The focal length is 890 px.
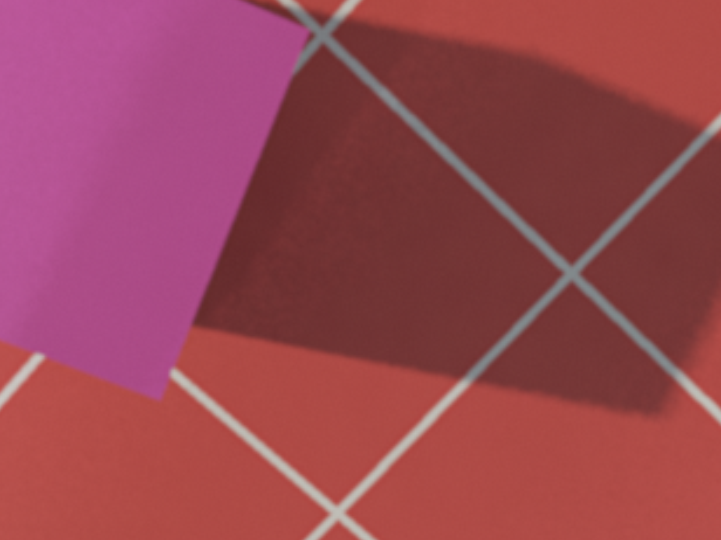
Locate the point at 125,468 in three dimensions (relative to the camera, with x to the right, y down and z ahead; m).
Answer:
(-0.037, 0.032, 0.136)

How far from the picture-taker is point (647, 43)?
0.140m

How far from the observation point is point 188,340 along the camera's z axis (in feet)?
0.443

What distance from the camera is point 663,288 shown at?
0.146 meters

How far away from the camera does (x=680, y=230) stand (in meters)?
0.145

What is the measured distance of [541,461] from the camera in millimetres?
148

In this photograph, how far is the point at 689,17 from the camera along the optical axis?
0.141m

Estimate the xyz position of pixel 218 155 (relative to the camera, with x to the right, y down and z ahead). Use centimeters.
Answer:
(-1.5, -1.2, 9.1)

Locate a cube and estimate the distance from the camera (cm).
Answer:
[43, 136], 8.8 cm

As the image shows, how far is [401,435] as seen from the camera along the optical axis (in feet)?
0.469

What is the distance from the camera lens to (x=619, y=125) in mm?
141
